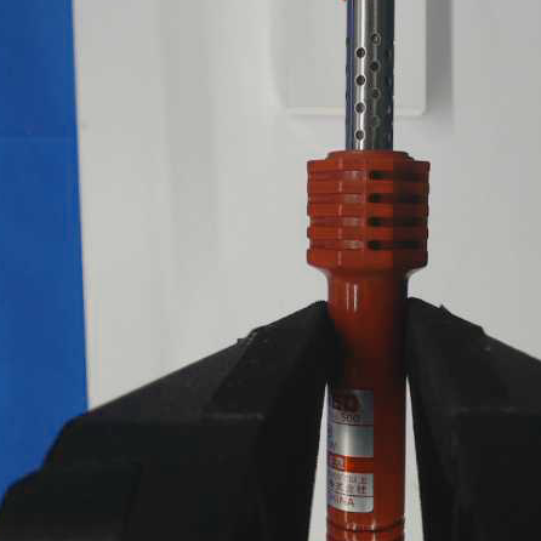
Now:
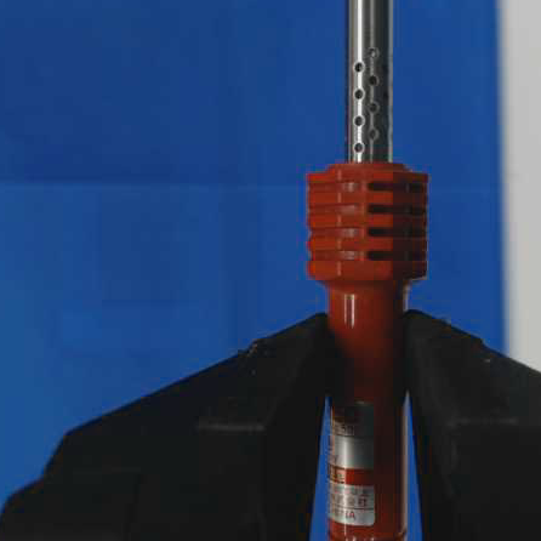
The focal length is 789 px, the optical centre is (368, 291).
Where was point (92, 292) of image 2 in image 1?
out of view
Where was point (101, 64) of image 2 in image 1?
out of view
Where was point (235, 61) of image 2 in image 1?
out of view
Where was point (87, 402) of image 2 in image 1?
out of view
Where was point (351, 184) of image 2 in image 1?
moved
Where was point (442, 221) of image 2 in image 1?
[26, 232]
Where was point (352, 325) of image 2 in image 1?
moved
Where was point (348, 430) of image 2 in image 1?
moved
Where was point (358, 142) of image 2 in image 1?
moved
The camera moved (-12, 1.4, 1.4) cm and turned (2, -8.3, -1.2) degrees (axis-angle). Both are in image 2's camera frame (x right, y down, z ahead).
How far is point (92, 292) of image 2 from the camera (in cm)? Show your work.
Match in image 1: out of view, so can't triangulate
Depth by eye ≈ 30.1 cm
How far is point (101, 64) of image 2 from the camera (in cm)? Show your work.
Match in image 1: out of view, so can't triangulate
Depth by eye ≈ 29.7 cm
